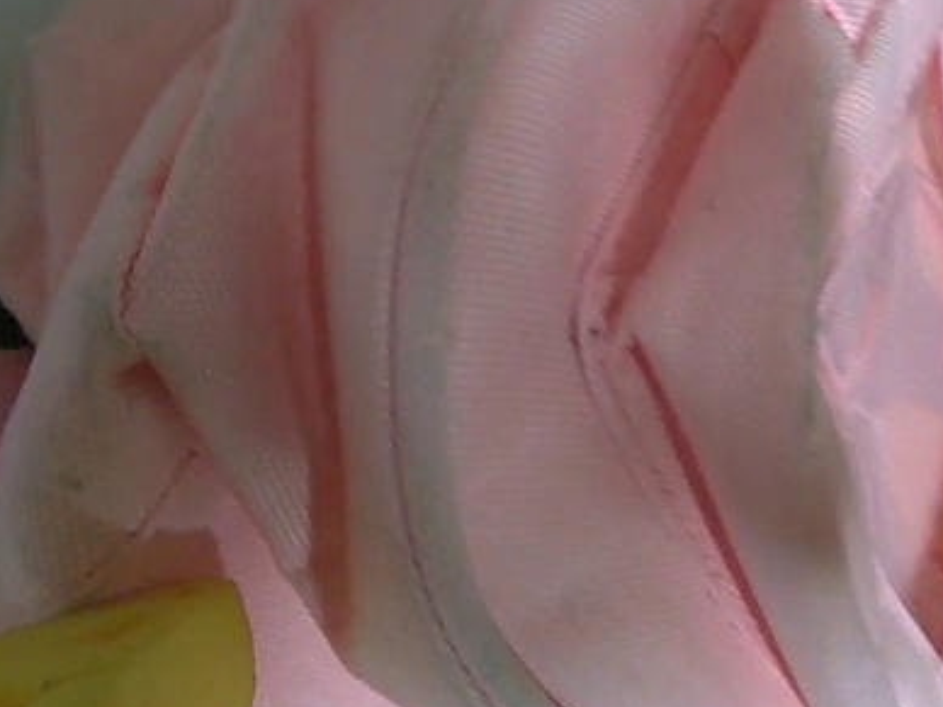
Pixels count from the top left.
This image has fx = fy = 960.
<question>Is the gripper located right or left of the pink fabric at (416, 290) in the camera view?</question>
<answer>Right.</answer>
<question>In this image, which way should the gripper move vertically to get farther from the pink fabric at (416, 290)? Answer up or down.</question>
<answer>Down.</answer>
